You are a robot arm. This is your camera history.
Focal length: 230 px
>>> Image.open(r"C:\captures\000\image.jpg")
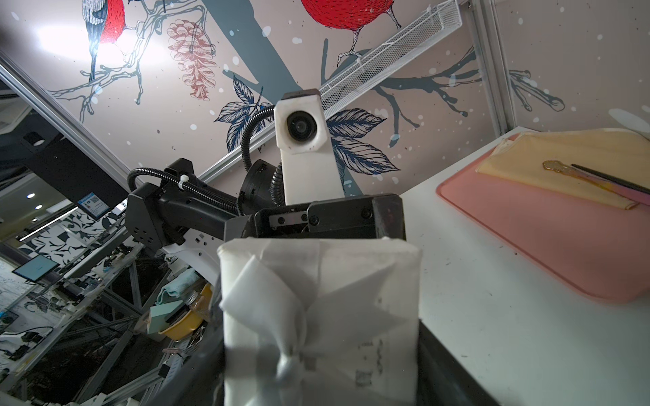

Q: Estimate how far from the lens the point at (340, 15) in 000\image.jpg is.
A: 55.6 centimeters.
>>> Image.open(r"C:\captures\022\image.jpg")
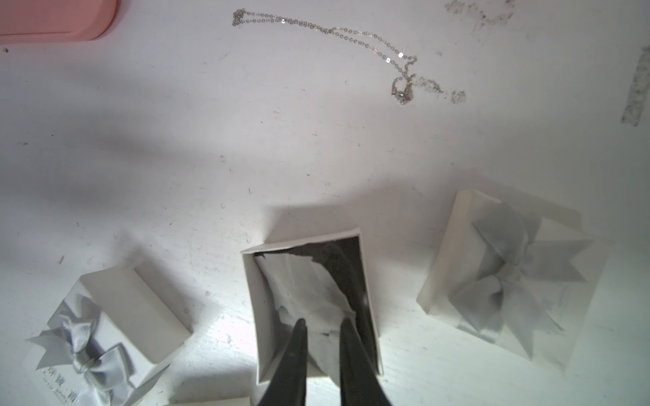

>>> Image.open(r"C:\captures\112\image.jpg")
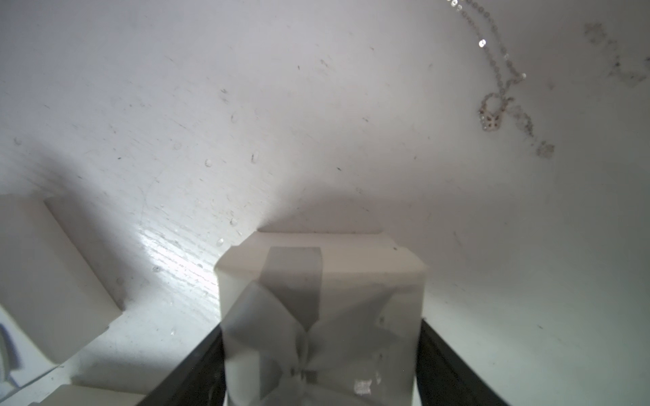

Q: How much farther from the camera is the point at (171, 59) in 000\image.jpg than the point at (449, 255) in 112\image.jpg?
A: 44.4 centimeters.
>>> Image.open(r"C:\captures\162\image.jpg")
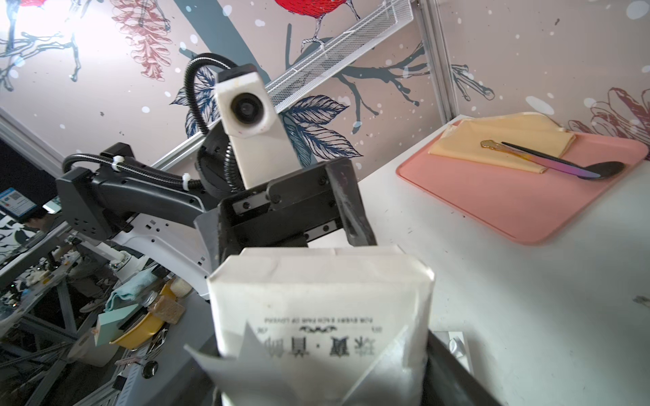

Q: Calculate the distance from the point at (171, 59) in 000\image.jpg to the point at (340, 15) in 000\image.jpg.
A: 43.1 centimeters.
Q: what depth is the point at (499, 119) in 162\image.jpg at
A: 57.9 centimeters.
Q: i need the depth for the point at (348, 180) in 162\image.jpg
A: 16.4 centimeters.
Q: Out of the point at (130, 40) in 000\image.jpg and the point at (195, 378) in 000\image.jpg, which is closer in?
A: The point at (195, 378) in 000\image.jpg.
